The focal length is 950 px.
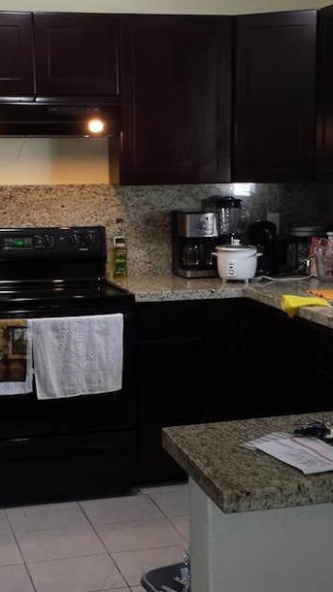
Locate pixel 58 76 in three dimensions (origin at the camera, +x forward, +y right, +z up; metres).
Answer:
(4.37, -0.49, 1.00)

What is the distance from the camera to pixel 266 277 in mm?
4588

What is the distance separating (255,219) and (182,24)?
3.64 ft

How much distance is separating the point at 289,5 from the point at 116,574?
3.03 meters

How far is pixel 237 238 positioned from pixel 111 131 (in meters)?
0.82

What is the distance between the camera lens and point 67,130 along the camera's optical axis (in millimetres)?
4483

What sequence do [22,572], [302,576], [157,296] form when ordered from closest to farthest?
[302,576] → [22,572] → [157,296]

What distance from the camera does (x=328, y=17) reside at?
4405 mm

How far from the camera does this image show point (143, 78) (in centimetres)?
448

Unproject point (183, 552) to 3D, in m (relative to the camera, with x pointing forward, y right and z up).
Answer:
(3.61, 0.06, -0.99)

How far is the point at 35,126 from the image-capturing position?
446 centimetres

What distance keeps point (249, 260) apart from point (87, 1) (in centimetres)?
149

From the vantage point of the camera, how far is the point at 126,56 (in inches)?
175

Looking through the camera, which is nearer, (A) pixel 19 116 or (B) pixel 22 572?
(B) pixel 22 572

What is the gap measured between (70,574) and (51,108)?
2102mm

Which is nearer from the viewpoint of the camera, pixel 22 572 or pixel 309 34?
pixel 22 572

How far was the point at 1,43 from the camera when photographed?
4.30 meters

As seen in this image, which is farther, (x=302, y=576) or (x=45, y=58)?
(x=45, y=58)

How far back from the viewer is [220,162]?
4621 millimetres

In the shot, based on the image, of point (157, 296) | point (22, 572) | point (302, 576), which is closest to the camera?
point (302, 576)

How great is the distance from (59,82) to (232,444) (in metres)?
2.74

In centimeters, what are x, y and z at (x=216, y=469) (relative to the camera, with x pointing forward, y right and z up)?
(188, 10, -35)

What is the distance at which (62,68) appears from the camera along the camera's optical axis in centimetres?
437
